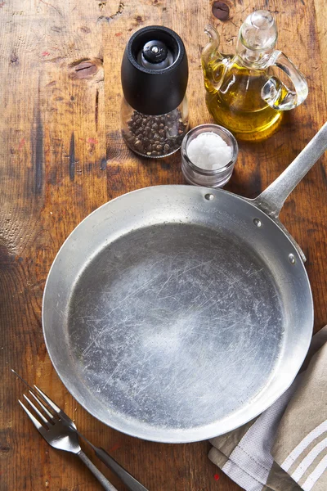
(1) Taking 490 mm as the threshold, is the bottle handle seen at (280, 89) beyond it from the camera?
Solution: Yep.
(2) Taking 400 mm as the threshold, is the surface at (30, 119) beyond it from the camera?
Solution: Yep.
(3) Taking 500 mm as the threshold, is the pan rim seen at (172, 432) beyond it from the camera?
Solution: Yep.
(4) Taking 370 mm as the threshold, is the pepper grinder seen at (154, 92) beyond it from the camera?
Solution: Yep.
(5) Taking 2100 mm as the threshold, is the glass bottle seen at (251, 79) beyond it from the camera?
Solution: Nope.
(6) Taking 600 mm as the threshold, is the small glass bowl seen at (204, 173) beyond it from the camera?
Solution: Yep.
